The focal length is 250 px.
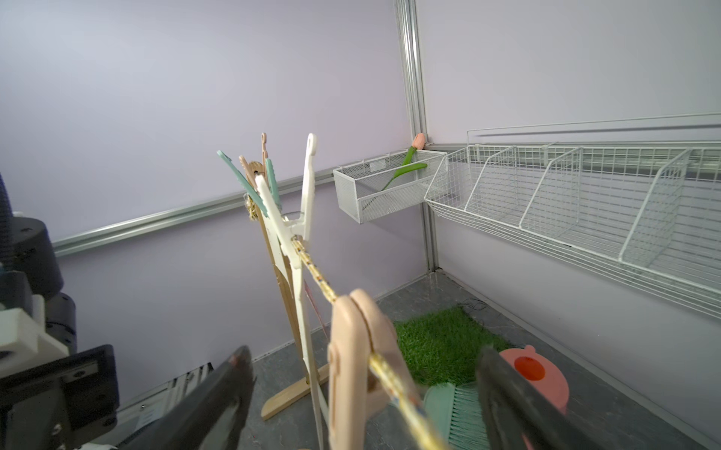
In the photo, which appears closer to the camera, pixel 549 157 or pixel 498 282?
pixel 549 157

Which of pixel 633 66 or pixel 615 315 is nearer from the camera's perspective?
pixel 633 66

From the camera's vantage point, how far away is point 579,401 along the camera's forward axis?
16.81 inches

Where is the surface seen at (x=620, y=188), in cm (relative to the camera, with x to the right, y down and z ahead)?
(38.3, -4.1, 37.4)

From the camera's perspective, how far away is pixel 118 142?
50.2 cm

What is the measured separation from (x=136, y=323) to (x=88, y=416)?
48.3 centimetres

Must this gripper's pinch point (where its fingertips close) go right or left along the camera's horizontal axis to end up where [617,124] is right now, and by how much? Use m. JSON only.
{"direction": "right", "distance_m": 0.360}

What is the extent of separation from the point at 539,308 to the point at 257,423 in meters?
0.637

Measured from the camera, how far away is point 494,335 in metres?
0.533

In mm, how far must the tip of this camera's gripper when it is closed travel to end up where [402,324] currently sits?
547

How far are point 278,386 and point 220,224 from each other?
0.372m

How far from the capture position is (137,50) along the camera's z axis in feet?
1.594

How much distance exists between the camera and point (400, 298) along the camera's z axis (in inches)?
29.87

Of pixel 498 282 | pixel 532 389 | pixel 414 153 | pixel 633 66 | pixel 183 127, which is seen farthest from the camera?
pixel 414 153

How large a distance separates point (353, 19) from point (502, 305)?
2.552 ft

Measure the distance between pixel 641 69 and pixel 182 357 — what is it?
995 mm

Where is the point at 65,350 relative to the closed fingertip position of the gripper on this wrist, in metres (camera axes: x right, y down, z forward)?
(-0.275, 0.063, 0.138)

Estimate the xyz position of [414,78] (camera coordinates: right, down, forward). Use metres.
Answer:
(0.146, -0.365, 0.707)

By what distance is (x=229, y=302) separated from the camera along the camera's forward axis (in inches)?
25.38

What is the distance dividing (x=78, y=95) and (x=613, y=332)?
1.046 meters

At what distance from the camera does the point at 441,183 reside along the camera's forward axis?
0.649 metres

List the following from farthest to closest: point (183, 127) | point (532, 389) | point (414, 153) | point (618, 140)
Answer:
1. point (414, 153)
2. point (183, 127)
3. point (618, 140)
4. point (532, 389)

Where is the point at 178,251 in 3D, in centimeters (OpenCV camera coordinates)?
(-42.1, 7.0, 57.7)

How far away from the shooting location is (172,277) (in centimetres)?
58.3

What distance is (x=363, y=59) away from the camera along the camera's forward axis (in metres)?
0.664

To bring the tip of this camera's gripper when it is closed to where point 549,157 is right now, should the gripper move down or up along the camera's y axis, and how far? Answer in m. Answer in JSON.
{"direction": "up", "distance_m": 0.151}

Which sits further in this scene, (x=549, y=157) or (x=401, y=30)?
(x=401, y=30)
